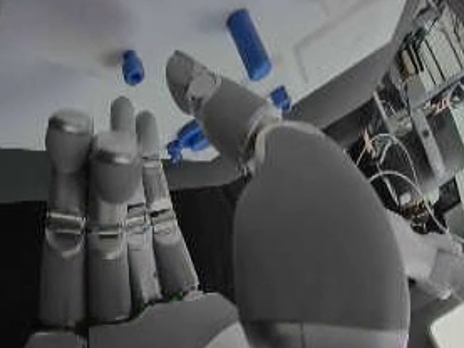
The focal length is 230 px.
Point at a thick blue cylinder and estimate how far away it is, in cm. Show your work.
Location: (250, 46)
Edges: (236, 13), (262, 76)
Apparent size = sqrt((262 - 236)^2 + (76 - 13)^2) = 68 px
Physical size: about 4.2 cm
Depth = focal length * physical size / apparent size = 230 * 4.2 / 68 = 14.2 cm
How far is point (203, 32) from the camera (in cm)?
15.4
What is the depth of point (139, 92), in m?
0.19
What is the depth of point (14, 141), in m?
0.16
